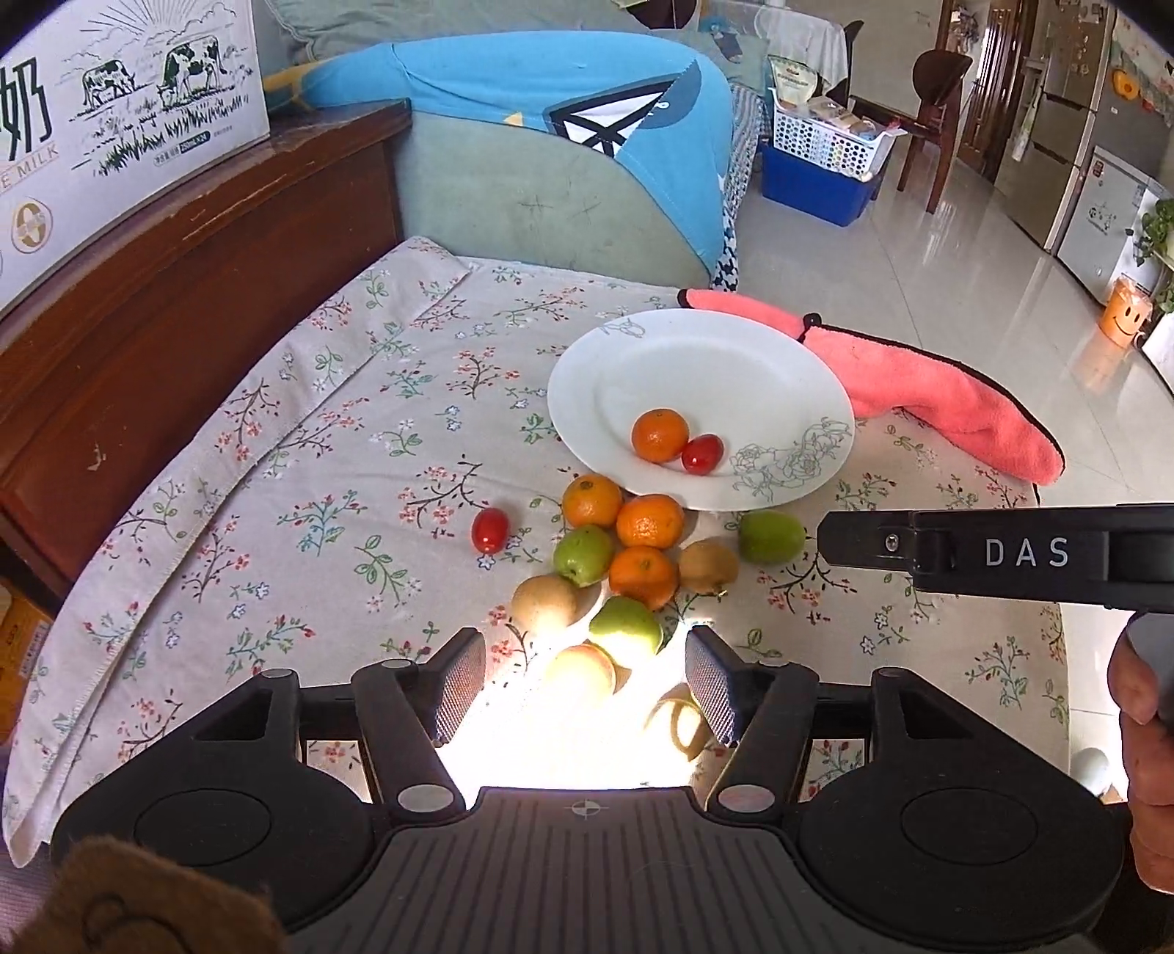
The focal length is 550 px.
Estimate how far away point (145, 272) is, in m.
0.210
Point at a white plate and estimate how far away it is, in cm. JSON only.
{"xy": [748, 385], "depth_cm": 37.7}
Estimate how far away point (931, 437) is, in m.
0.370
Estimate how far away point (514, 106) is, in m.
0.384
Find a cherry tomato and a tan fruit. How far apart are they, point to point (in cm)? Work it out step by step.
Cherry tomato: at (703, 452), depth ≈ 30.9 cm
Tan fruit: at (706, 564), depth ≈ 26.1 cm
Difference in the image plane ≈ 6.0 cm
Depth difference = 30.9 - 26.1 = 4.8 cm
Distance = √(difference in the image plane² + depth difference²) = √(6.0² + 4.8²) = 7.7 cm
